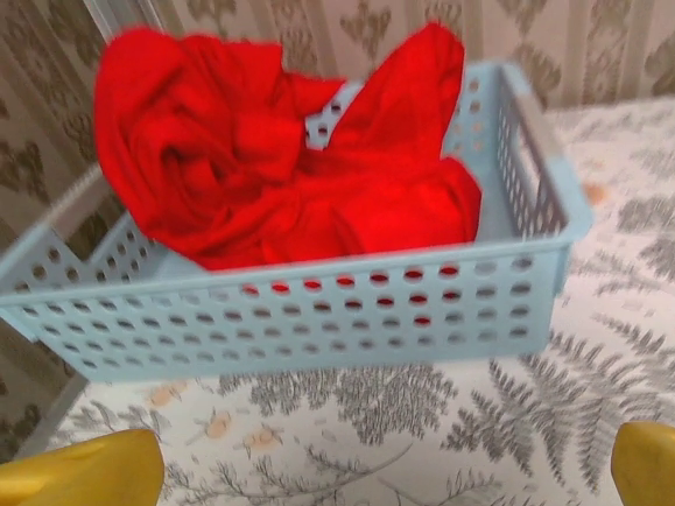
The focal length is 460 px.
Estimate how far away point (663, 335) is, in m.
0.230
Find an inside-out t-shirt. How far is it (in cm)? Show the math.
Location: (281, 163)
Edge pixels: (96, 150), (441, 144)
Span in the image = sqrt((441 - 96)^2 + (150 - 144)^2) = 345 px
True span ≈ 22.1 cm
Distance = focal length * true span / span in the image = 460 * 22.1 / 345 = 29.5 cm
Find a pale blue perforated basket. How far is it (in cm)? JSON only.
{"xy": [351, 316], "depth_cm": 21.4}
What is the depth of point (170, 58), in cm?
25.0
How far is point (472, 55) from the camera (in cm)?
42.6
